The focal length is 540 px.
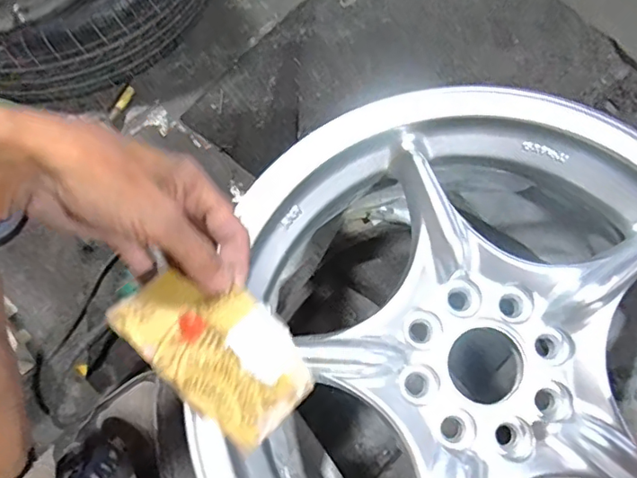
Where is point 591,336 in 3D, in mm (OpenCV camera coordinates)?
(192, 68, 382)

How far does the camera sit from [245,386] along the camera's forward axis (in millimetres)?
307

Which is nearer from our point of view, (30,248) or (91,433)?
(91,433)

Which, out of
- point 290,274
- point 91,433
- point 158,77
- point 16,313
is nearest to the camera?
point 290,274

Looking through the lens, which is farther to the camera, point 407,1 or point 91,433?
point 407,1

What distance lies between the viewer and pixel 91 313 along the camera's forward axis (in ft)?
2.314

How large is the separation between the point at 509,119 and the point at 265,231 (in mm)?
206

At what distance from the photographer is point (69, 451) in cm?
61.7

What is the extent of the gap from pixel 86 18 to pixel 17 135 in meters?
0.529

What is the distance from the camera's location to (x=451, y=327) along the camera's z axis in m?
0.392

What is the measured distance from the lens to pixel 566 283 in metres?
0.388

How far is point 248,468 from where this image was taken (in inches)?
14.28

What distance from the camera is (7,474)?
0.418 meters

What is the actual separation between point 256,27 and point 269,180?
56.9 centimetres

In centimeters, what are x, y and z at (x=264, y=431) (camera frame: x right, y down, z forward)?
(-3.0, 10.7, 30.3)

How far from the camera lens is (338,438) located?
0.649 m

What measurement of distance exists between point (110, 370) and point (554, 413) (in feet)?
1.722

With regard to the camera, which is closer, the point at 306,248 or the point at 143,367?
the point at 306,248

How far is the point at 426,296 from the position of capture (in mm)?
393

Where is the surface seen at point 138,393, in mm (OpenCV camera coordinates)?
(-213, 184, 645)

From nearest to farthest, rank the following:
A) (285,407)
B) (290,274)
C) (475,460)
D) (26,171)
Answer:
(26,171) → (285,407) → (475,460) → (290,274)

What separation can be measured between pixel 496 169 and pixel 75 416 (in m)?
0.571

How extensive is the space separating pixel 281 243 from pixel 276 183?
0.047 m
